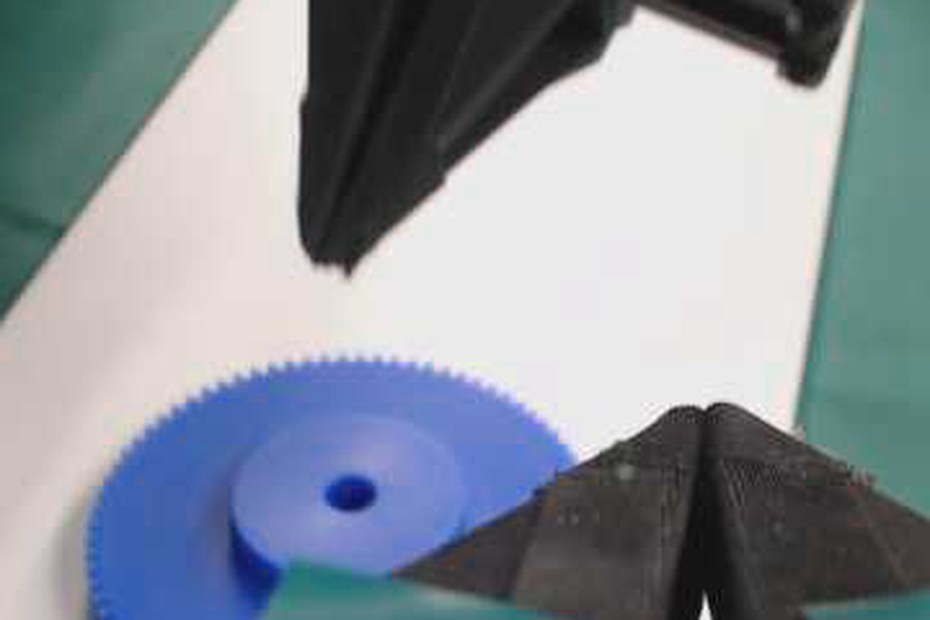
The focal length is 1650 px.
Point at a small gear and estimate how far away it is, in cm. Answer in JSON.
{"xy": [357, 466], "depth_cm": 38.3}
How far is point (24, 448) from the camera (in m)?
0.413
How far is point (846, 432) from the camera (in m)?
0.454
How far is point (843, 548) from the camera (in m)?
0.111
